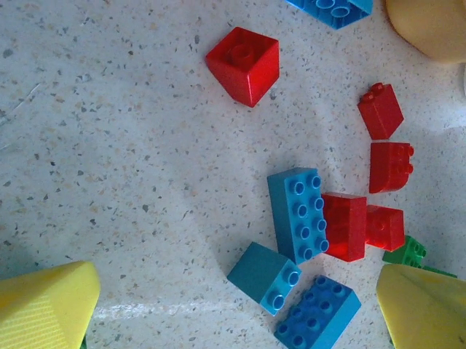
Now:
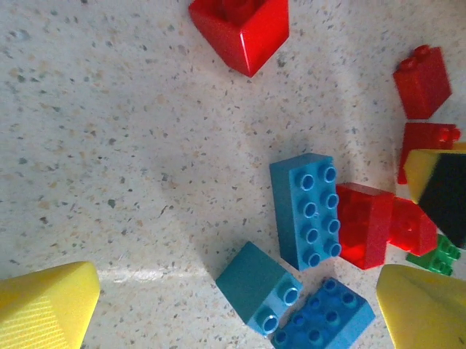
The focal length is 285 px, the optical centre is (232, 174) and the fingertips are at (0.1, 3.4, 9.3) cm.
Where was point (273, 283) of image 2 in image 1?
[278, 269]
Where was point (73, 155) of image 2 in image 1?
[117, 168]
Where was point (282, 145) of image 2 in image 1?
[276, 160]
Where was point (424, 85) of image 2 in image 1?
[382, 113]
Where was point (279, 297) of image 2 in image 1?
[284, 280]
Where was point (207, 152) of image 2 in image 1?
[219, 166]
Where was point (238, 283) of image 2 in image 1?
[247, 274]
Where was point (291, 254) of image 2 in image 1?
[289, 250]
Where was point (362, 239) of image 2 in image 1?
[345, 237]
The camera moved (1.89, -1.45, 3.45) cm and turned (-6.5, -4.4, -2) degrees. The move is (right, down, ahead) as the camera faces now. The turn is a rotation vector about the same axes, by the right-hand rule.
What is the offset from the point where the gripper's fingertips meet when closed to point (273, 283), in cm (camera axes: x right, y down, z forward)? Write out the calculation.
In image 1: (278, 269)
Lens distortion: small
Without the rotation = (278, 269) rotated by (6.5, 4.4, 2) degrees = (296, 237)
Parallax in y = 237 - 283 = -46 px
Pixels from centre = 237 - 174 = 63 px
Depth = (focal length * move down - pixels from centre * move ahead) / parallax = (285 * (-1.45) - 63 * 3.45) / (-46) = (-413.25 - 217.35) / (-46) = -630.6 / (-46) = 13.7 cm
Right of the camera = (x - centre x) * depth / focal length = (273 - 232) * 13.7 / 285 = 2.0 cm
Down from the camera = (y - centre y) * depth / focal length = (283 - 174) * 13.7 / 285 = 5.2 cm
From the fingertips = (right, down, depth) - fingertips = (2.0, 5.2, 13.7) - (0.1, 3.4, 9.3) = (1.9, 1.8, 4.4) cm
Would the fingertips close on that exact spot? no
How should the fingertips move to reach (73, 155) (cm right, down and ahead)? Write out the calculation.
In image 1: (117, 168)
Lens distortion: small
Without the rotation = (117, 168) rotated by (6.5, 4.4, 2) degrees = (142, 132)
Parallax in x = 142 - 73 = 69 px
Pixels from centre = 142 - 232 = -90 px
Depth = (focal length * move right - pixels from centre * move ahead) / parallax = (285 * 1.89 - (-90) * 3.45) / 69 = (538.65 - (-310.5)) / 69 = 849.15 / 69 = 12.3 cm
Right of the camera = (x - centre x) * depth / focal length = (73 - 232) * 12.3 / 285 = -6.9 cm
Down from the camera = (y - centre y) * depth / focal length = (155 - 174) * 12.3 / 285 = -0.8 cm
From the fingertips = (right, down, depth) - fingertips = (-6.9, -0.8, 12.3) - (0.1, 3.4, 9.3) = (-7.0, -4.2, 3.0) cm
Would the fingertips close on that exact spot? no
